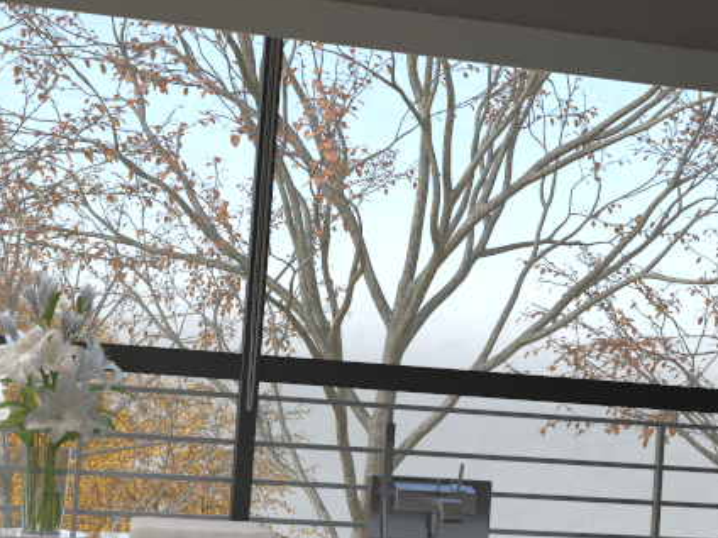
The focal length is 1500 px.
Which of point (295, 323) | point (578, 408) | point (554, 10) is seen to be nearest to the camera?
point (554, 10)

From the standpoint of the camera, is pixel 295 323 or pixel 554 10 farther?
pixel 295 323

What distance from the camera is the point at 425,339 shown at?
22.8ft

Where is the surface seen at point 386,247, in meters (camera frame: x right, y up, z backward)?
(0.13, 0.10, -7.05)

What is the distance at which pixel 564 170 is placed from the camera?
7.33m

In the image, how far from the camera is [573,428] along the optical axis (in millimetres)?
6997

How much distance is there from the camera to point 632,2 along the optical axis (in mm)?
5539

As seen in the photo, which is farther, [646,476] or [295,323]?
[295,323]

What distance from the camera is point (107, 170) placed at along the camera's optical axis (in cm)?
700

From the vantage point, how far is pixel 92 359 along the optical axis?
15.2 feet

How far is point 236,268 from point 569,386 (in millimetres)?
13316

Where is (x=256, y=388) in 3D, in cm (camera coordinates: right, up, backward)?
(-35, -41, -516)

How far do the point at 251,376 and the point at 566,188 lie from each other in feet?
8.78

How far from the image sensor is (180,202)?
1854 cm

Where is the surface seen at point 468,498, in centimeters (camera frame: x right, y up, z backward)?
(34, -72, -467)

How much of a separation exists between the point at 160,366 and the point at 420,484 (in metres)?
1.03

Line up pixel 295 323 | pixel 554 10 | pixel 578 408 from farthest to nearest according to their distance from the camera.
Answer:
pixel 295 323 → pixel 578 408 → pixel 554 10

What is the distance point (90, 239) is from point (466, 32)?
2329mm

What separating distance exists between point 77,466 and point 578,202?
3.18m

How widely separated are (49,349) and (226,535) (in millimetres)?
1491

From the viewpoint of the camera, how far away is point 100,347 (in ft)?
15.2

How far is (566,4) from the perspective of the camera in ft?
18.0
